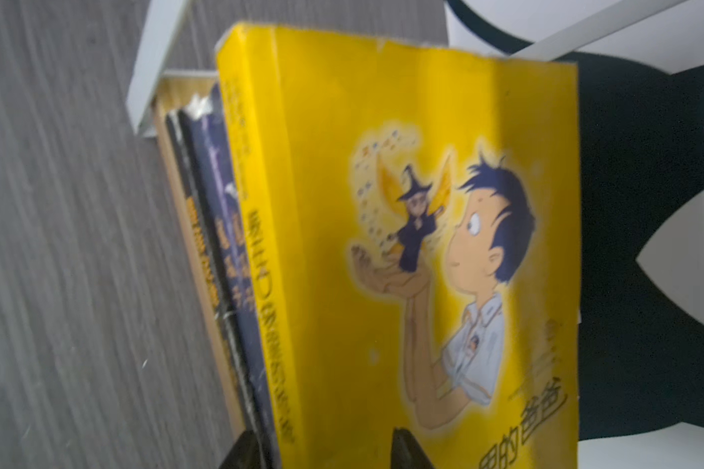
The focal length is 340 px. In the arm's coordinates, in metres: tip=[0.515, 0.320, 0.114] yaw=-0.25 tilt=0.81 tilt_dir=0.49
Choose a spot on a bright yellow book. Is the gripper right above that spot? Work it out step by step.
Bright yellow book: at (406, 154)
Spot straight below the gripper: (325, 446)
Gap right in the picture: about 0.021 m
Gap up in the picture: about 0.079 m
Picture right, in the arm's axes = (cos(yaw), sin(yaw)) = (cos(-0.25), sin(-0.25)) = (0.969, -0.247)
Picture up, in the arm's axes = (-sin(yaw), cos(yaw)) = (0.247, 0.969)
Move = gap right * picture right + gap up * picture up = 0.021 * (0.969, -0.247) + 0.079 * (0.247, 0.969) = (0.040, 0.071) m
Target = tip + move = (0.515, 0.320) + (0.040, 0.071) = (0.555, 0.391) m
Length of the move = sqrt(0.040^2 + 0.071^2) = 0.081 m
Lined up (within 0.02 m)? 0.081 >= 0.02, so no
